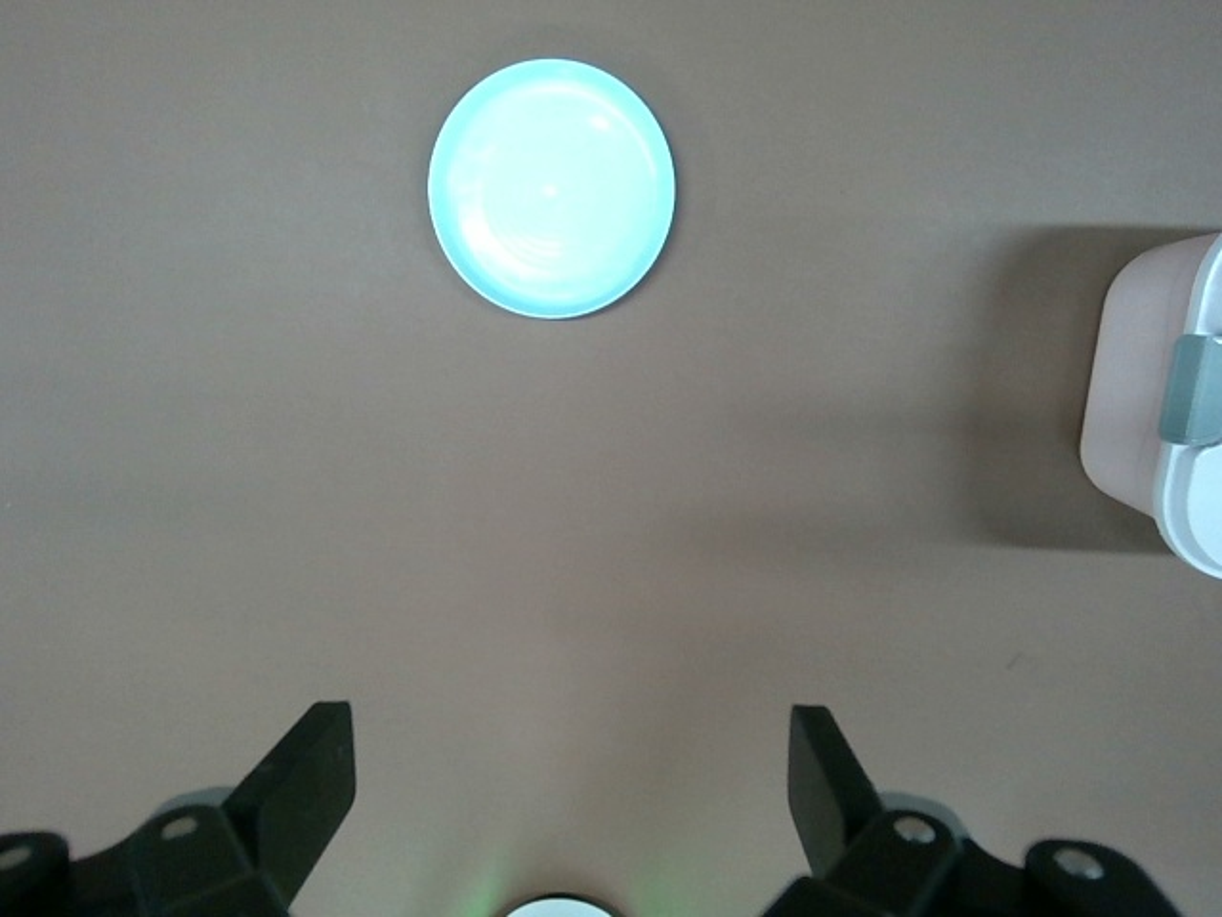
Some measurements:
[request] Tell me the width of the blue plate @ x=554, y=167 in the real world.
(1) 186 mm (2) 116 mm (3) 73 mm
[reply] (1) 186 mm
